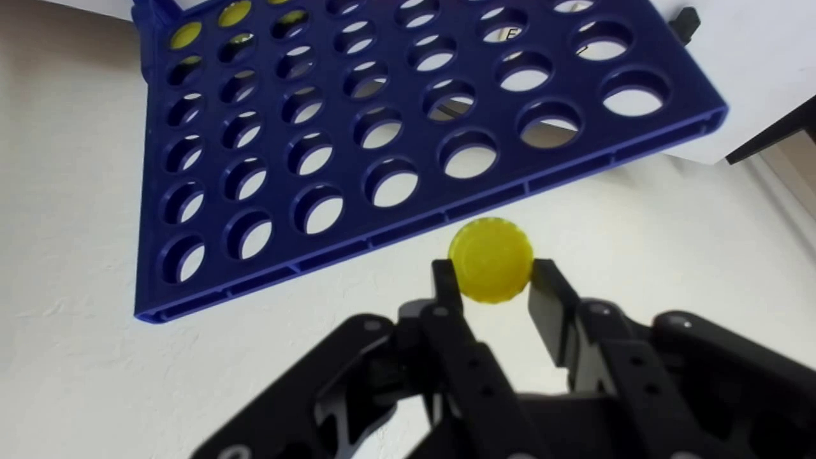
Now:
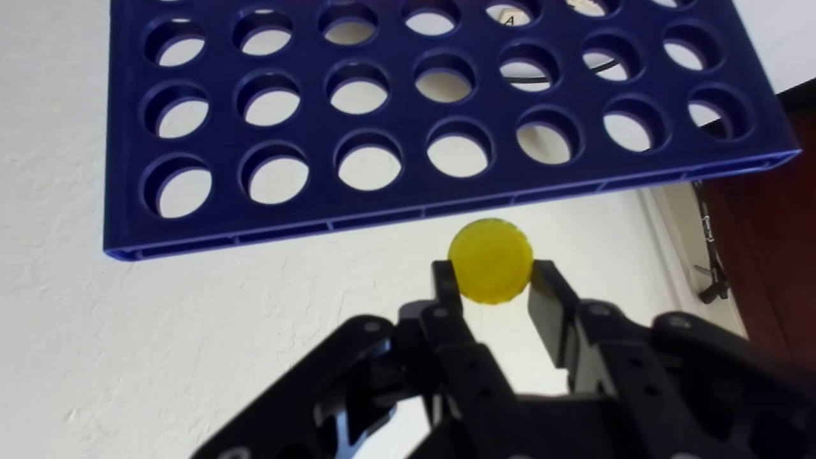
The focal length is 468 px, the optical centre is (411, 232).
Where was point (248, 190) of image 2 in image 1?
[239, 251]
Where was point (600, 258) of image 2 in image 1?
[722, 276]
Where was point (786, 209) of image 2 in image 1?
out of view
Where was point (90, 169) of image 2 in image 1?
hidden
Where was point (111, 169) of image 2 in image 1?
[141, 255]
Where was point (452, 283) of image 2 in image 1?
on the gripper
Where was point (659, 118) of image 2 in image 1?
[573, 111]
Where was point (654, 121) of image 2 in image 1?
[571, 116]
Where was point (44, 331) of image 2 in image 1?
[130, 396]
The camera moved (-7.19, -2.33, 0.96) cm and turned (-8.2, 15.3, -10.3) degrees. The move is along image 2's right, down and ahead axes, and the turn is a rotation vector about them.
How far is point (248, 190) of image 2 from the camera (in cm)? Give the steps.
Match in image 1: (239, 251)
Lens distortion: small
Corrected for the turn = (239, 251) rotated by (8.2, -15.3, 10.3) degrees = (81, 133)
Disparity in x = 81 − 248 = -167 px
Pixels from centre = 81 − 411 = -330 px
Depth = (focal length × move right − pixels from centre × move ahead) ÷ disparity = (468 × (-7.19) − (-330) × 0.96) ÷ (-167) = (-3364.92 − (-316.8)) ÷ (-167) = -3048.12 ÷ (-167) = 18.3 cm
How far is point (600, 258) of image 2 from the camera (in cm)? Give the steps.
Match in image 1: (722, 276)
Lens distortion: small
Corrected for the turn = (722, 276) rotated by (8.2, -15.3, 10.3) degrees = (559, 245)
Disparity in x = 559 − 600 = -41 px
Pixels from centre = 559 − 411 = 148 px
Depth = (focal length × move right − pixels from centre × move ahead) ÷ disparity = (468 × (-7.19) − 148 × 0.96) ÷ (-41) = (-3364.92 − 142.08) ÷ (-41) = -3507 ÷ (-41) = 85.5 cm
